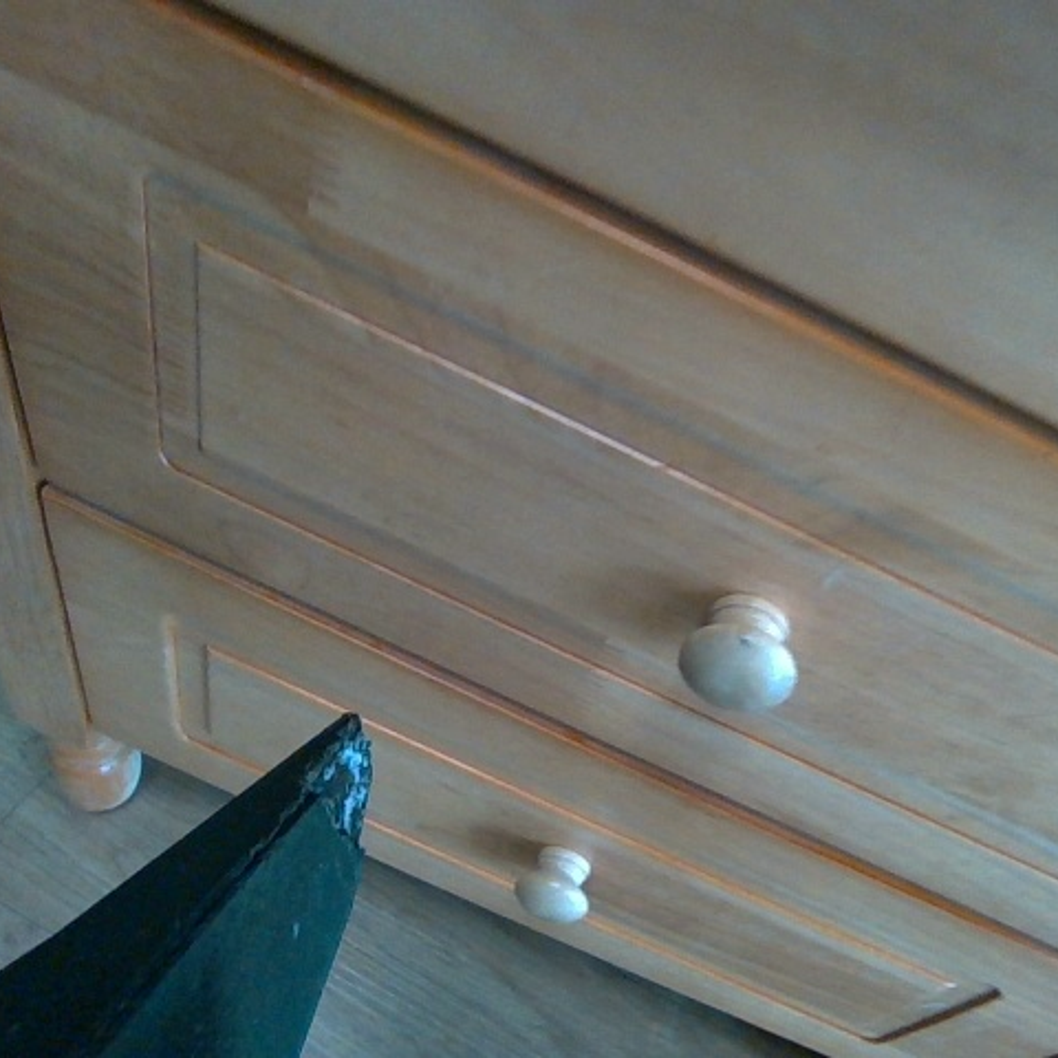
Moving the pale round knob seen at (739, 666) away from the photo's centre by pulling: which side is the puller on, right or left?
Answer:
Right
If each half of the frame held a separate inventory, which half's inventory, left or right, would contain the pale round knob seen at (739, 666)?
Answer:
Right
